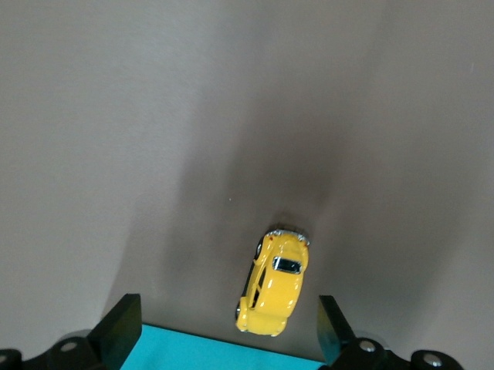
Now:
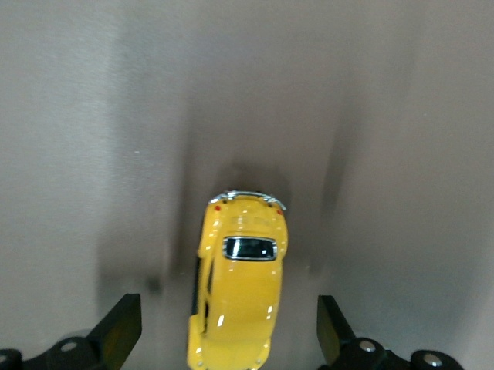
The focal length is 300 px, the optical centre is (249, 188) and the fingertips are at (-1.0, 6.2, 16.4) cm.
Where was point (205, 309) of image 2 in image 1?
[255, 295]
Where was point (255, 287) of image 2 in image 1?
[285, 288]
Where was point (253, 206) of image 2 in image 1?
[291, 241]
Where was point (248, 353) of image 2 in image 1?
[273, 324]
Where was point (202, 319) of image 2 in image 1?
[251, 300]
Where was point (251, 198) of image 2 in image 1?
[290, 235]
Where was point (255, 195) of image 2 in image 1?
[293, 234]
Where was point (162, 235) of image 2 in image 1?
[234, 246]
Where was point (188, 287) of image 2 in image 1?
[243, 279]
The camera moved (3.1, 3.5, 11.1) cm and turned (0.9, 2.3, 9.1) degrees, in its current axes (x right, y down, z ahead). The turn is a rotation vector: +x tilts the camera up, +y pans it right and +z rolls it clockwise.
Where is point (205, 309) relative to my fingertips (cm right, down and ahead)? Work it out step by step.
Match in image 1: (255, 295)
Lens distortion: small
Corrected for the turn = (255, 295) rotated by (-0.9, -2.3, -9.1) degrees = (260, 299)
Shift in x = 260 − 205 = 55 px
Pixels from centre = 260 − 249 = 11 px
Depth = (focal length × move right − pixels from centre × move ahead) ÷ shift = (300 × 3.1 − 11 × 11.1) ÷ 55 = (930 − 122.1) ÷ 55 = 807.9 ÷ 55 = 14.7 cm
Right of the camera = (x − centre x) × depth ÷ focal length = (205 − 249) × 14.7 ÷ 300 = -2.2 cm
Down from the camera = (y − centre y) × depth ÷ focal length = (309 − 188) × 14.7 ÷ 300 = 5.9 cm
From the fingertips = (right, down, depth) − fingertips = (-2.2, 5.9, 14.7) − (-1.0, 6.2, 16.4) = (-1.2, -0.3, -1.7) cm
Between the fingers? yes
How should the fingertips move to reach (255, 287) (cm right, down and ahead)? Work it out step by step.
Match in image 1: (285, 288)
Lens distortion: small
Corrected for the turn = (285, 288) rotated by (-0.9, -2.3, -9.1) degrees = (289, 287)
Shift in x = 289 − 255 = 34 px
Pixels from centre = 289 − 249 = 40 px
Depth = (focal length × move right − pixels from centre × move ahead) ÷ shift = (300 × 3.1 − 40 × 11.1) ÷ 34 = (930 − 444) ÷ 34 = 486 ÷ 34 = 14.3 cm
Right of the camera = (x − centre x) × depth ÷ focal length = (255 − 249) × 14.3 ÷ 300 = 0.3 cm
Down from the camera = (y − centre y) × depth ÷ focal length = (287 − 188) × 14.3 ÷ 300 = 4.7 cm
From the fingertips = (right, down, depth) − fingertips = (0.3, 4.7, 14.3) − (-1.0, 6.2, 16.4) = (1.3, -1.5, -2.1) cm
Between the fingers? maybe
